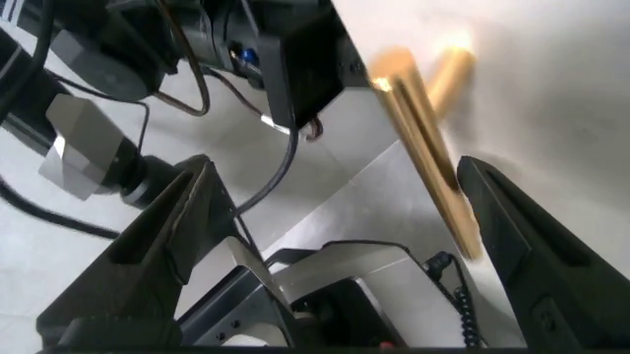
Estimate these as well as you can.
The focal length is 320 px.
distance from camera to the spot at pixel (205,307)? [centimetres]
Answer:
Around 41.5 cm
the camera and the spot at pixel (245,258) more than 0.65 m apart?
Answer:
No
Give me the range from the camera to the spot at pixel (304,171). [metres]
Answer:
Around 1.024 m
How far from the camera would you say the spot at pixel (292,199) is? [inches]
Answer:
Around 42.9 in
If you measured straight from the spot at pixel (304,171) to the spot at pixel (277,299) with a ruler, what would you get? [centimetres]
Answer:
Around 61.2 cm
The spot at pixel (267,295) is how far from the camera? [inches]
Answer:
Around 17.1 in
